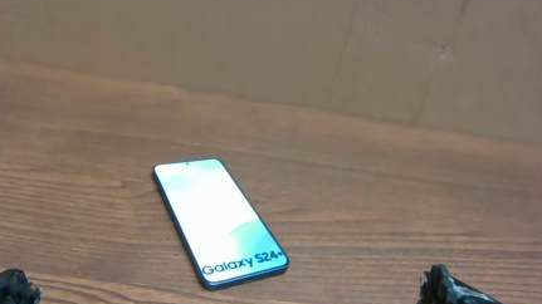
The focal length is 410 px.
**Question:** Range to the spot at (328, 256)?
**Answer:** Around 36.3 centimeters

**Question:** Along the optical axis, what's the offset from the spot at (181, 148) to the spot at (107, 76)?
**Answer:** Around 12.9 centimeters

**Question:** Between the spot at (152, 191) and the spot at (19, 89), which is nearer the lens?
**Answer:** The spot at (152, 191)

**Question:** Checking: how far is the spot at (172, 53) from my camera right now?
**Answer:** Around 58.5 centimeters

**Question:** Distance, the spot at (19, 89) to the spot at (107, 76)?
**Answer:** Around 12.7 centimeters

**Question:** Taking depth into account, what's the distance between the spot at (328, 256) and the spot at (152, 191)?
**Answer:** Around 17.2 centimeters

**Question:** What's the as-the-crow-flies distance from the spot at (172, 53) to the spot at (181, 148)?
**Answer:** Around 19.2 centimeters

